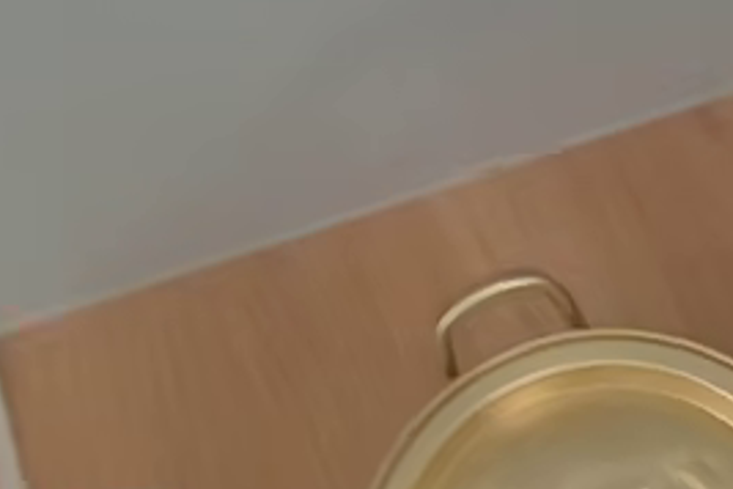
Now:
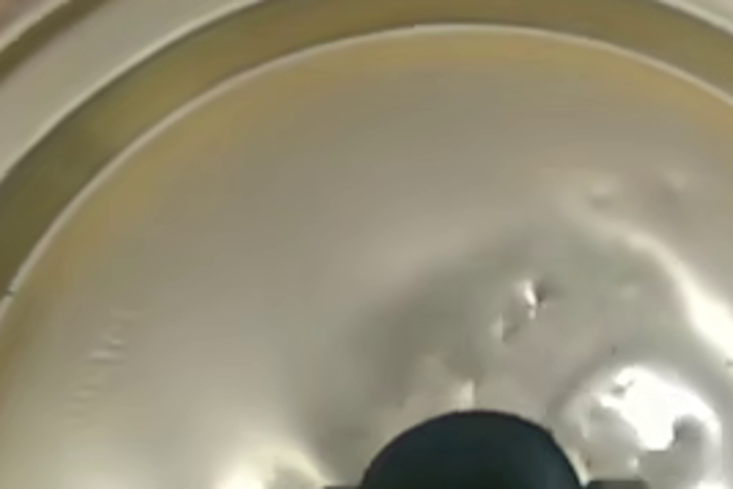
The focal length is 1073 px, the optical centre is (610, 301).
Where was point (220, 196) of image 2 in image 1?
[529, 382]
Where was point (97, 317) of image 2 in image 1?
[477, 426]
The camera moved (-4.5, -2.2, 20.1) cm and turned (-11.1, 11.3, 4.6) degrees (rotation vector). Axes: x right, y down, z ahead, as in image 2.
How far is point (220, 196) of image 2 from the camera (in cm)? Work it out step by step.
Same point in image 1: (529, 382)
Lens distortion: small
Corrected for the turn = (529, 382) rotated by (11.1, -11.3, -4.6) degrees = (308, 187)
Parallax in x = 308 - 220 = 88 px
Pixels from centre = 308 - 610 = -302 px
Depth = (focal length × move right - pixels from centre × move ahead) / parallax = (1073 × (-4.5) - (-302) × 20.1) / 88 = (-4828.5 - (-6070.2)) / 88 = 1241.7 / 88 = 14.1 cm
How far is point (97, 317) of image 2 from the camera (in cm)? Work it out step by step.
Same point in image 1: (477, 426)
Lens distortion: small
Corrected for the turn = (477, 426) rotated by (11.1, -11.3, -4.6) degrees = (257, 237)
Parallax in x = 257 - 97 = 160 px
Pixels from centre = 257 - 610 = -353 px
Depth = (focal length × move right - pixels from centre × move ahead) / parallax = (1073 × (-4.5) - (-353) × 20.1) / 160 = (-4828.5 - (-7095.3)) / 160 = 2266.8 / 160 = 14.2 cm
